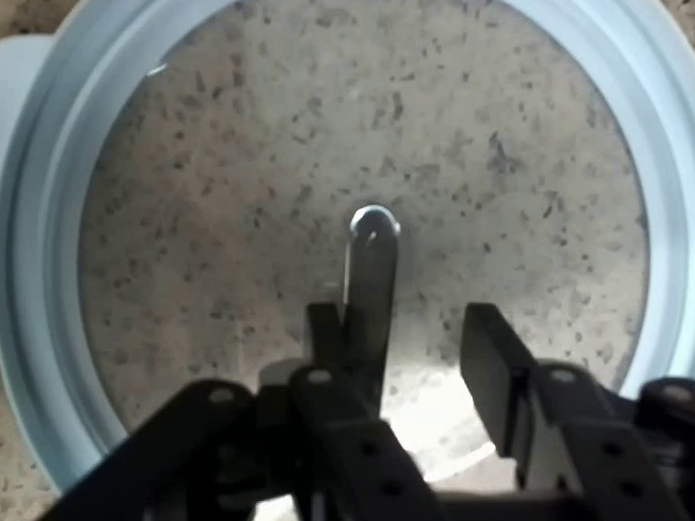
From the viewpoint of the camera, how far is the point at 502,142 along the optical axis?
0.183 metres

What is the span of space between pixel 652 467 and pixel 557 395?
30 millimetres

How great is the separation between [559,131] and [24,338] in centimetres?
14.7

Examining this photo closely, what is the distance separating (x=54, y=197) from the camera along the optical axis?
5.97 inches

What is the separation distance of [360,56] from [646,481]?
119 mm

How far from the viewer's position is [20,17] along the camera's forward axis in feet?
0.502

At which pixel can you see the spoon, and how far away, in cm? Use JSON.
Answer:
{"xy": [372, 278], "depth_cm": 17.6}

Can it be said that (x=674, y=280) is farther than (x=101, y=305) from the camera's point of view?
Yes

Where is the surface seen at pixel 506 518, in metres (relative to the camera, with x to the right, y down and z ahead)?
(0.022, 0.036, 0.094)

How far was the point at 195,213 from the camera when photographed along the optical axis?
16.5 centimetres

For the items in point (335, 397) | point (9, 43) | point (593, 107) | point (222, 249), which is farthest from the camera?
point (593, 107)

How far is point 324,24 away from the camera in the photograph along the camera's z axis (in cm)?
16.9

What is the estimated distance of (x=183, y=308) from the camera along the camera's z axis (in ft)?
0.542

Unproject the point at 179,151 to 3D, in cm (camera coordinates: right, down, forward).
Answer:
(-4.2, -2.7, 16.3)

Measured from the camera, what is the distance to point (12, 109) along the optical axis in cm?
14.3

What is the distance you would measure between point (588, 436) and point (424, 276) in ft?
0.263

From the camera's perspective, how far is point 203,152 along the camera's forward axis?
164mm

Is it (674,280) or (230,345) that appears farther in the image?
(674,280)
